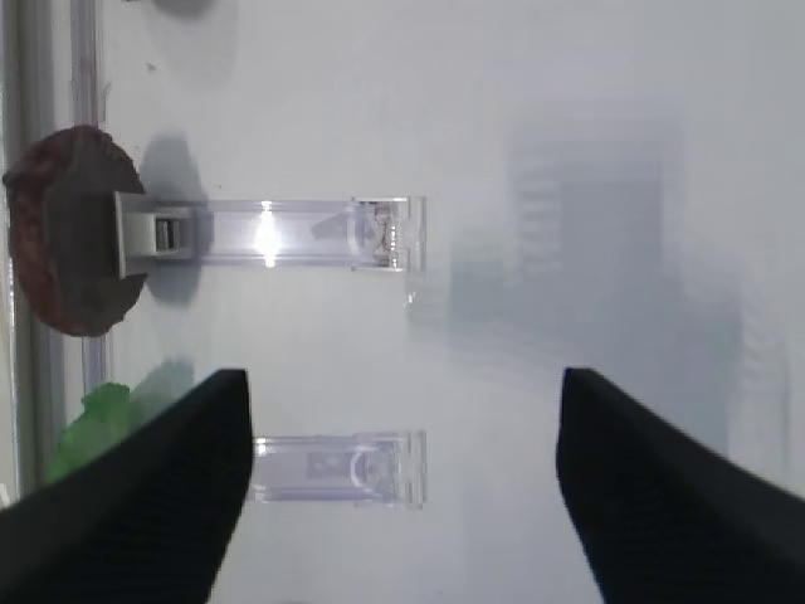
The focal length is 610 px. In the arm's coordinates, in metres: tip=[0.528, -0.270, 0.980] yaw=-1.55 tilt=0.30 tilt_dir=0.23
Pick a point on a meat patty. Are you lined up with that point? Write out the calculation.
Meat patty: pixel (64, 233)
Spot straight below the gripper: (426, 300)
Offset right in the picture ≈ -0.138 m
Offset up in the picture ≈ 0.033 m
Picture right, in the arm's axes = (cos(yaw), sin(yaw)) = (cos(-1.55), sin(-1.55)) = (0.021, -1.000)
Picture up, in the arm's axes = (-sin(yaw), cos(yaw)) = (1.000, 0.021)
Move = offset right * picture right + offset up * picture up = -0.138 * (0.021, -1.000) + 0.033 * (1.000, 0.021) = (0.030, 0.139) m
New position = tip + move = (0.528, -0.270) + (0.030, 0.139) = (0.558, -0.131) m
Length of the move = sqrt(0.030^2 + 0.139^2) = 0.142 m
Lined up (within 0.02 m)? 0.142 >= 0.02, so no
